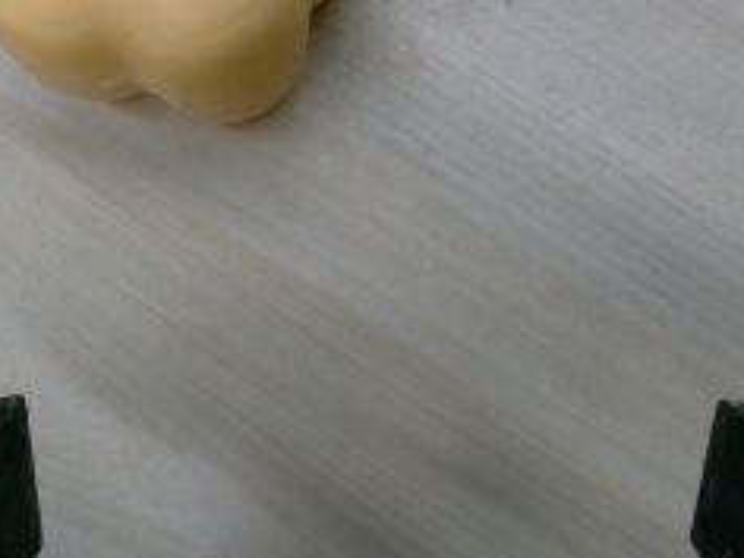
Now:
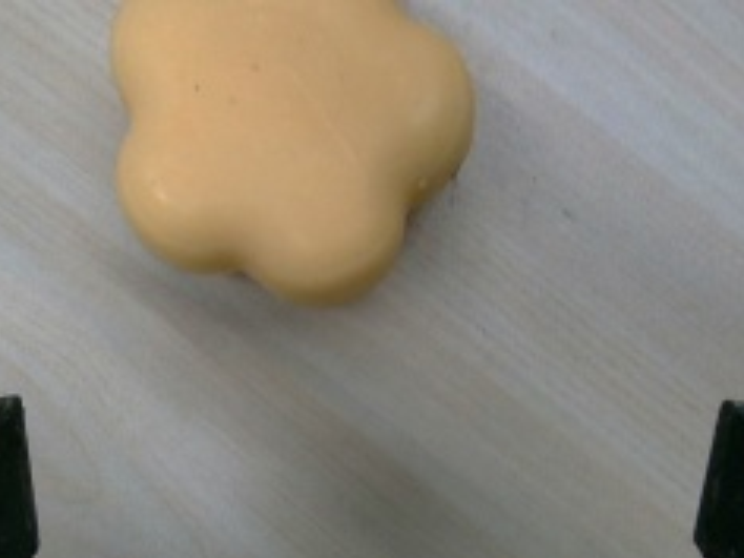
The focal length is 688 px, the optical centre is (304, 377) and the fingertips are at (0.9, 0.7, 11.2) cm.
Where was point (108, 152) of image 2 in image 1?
out of view
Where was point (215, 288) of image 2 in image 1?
[120, 129]
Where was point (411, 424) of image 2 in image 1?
[355, 260]
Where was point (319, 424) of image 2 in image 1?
[253, 272]
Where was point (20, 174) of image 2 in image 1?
out of view
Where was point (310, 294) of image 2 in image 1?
[201, 74]
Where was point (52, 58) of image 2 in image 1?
out of view
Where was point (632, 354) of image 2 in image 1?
[599, 155]
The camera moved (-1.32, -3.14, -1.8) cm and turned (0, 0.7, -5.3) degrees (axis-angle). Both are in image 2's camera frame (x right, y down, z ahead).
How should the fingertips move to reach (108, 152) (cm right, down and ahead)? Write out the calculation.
In image 1: out of view, so can't triangulate
Depth by eye ≈ 14.7 cm
Right of the camera = (x − centre x) × depth ÷ focal length = (108 − 304) × 14.7 ÷ 688 = -4.2 cm
Down from the camera = (y − centre y) × depth ÷ focal length = (152 − 377) × 14.7 ÷ 688 = -4.8 cm
Offset = (right, down, depth) − fingertips = (-4.2, -4.8, 14.7) − (0.9, 0.7, 11.2) = (-5.1, -5.5, 3.5) cm
Between the fingers? no
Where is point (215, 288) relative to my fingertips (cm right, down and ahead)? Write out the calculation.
In image 1: (120, 129)
Lens distortion: small
With the camera's turn undone = (120, 129) rotated by (0, -0.7, 5.3) degrees = (135, 112)
Disparity in y = 112 − 288 = -176 px
Pixels from centre = 112 − 377 = -265 px
Depth = (focal length × move down − pixels from centre × move ahead) ÷ disparity = (688 × (-3.14) − (-265) × (-1.8)) ÷ (-176) = (-2160.32 − 477) ÷ (-176) = -2637.32 ÷ (-176) = 15.0 cm
Right of the camera = (x − centre x) × depth ÷ focal length = (215 − 304) × 15.0 ÷ 688 = -1.9 cm
Down from the camera = (y − centre y) × depth ÷ focal length = (288 − 377) × 15.0 ÷ 688 = -1.9 cm
Offset = (right, down, depth) − fingertips = (-1.9, -1.9, 15.0) − (0.9, 0.7, 11.2) = (-2.8, -2.6, 3.8) cm
Between the fingers? no
